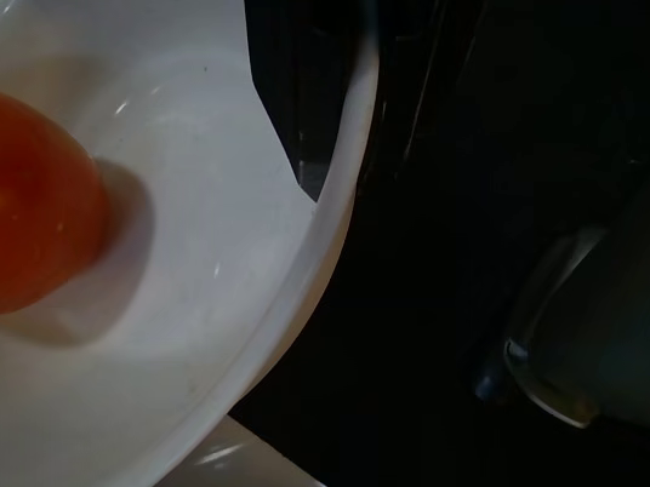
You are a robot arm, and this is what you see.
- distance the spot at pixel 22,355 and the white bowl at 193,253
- About 60 mm
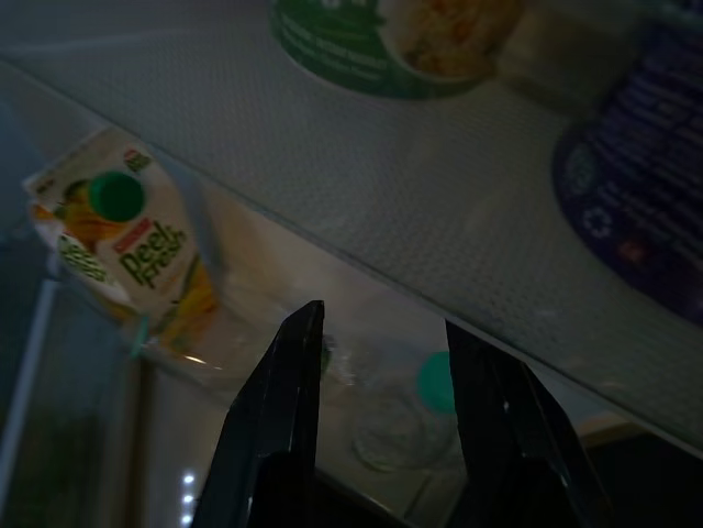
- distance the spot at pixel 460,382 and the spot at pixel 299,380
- About 33 mm
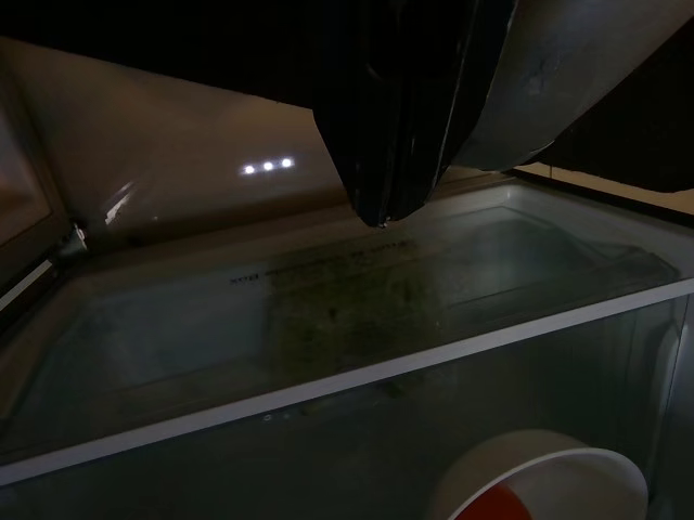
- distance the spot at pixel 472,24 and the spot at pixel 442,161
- About 26 mm
